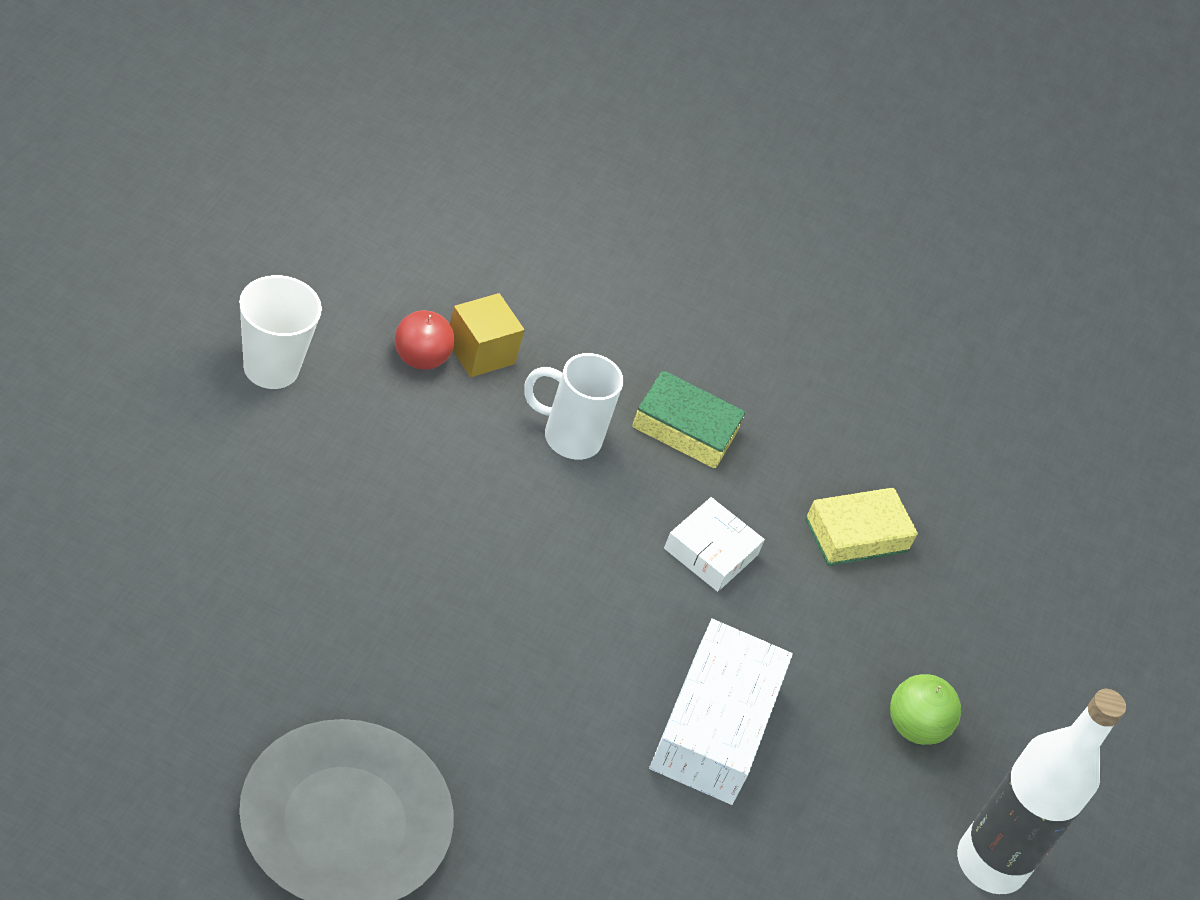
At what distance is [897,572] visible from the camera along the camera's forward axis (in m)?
2.353

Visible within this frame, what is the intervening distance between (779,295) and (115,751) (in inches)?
40.11

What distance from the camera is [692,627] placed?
88.33 inches

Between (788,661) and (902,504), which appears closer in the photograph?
(788,661)

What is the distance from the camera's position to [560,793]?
2080 mm

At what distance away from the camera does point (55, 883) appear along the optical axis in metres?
1.907

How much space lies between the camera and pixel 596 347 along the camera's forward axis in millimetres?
2470

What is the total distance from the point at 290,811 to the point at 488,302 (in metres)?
0.667

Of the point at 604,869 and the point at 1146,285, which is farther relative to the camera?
the point at 1146,285

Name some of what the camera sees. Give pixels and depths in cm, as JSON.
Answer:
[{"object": "sponge", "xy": [688, 419], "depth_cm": 238.0}, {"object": "cup", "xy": [277, 329], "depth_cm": 234.0}]

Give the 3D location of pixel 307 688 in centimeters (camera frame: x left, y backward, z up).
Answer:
(29.1, -209.3, -23.7)

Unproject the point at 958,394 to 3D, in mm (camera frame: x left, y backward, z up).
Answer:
(-434, -2551, 67)

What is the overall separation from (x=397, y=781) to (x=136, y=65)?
1.044 m

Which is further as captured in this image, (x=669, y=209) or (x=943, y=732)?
(x=669, y=209)

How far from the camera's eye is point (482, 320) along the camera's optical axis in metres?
2.375

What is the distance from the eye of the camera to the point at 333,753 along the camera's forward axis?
204.3 centimetres

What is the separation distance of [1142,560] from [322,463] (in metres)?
0.952

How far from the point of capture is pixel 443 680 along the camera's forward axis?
2134 millimetres
